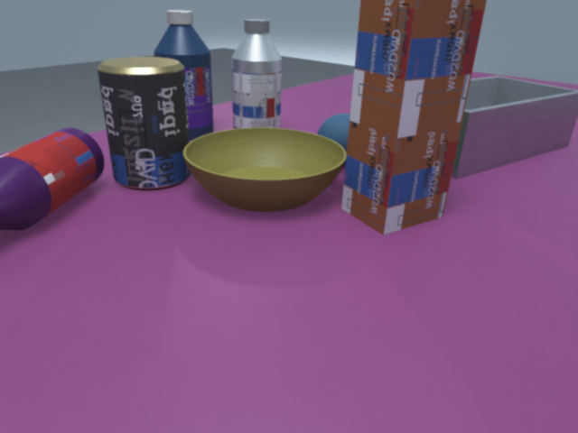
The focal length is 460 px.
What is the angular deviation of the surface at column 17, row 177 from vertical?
42 degrees

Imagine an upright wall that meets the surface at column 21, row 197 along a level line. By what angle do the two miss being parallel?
15 degrees

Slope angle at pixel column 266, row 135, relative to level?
72 degrees

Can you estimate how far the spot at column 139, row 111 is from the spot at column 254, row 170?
5.1 in

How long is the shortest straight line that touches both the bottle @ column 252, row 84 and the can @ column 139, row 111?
4.5 in

